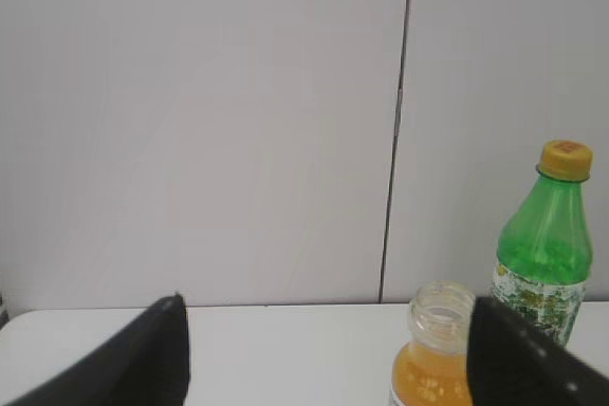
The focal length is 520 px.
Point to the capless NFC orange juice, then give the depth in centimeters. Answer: (430, 397), 29.2 cm
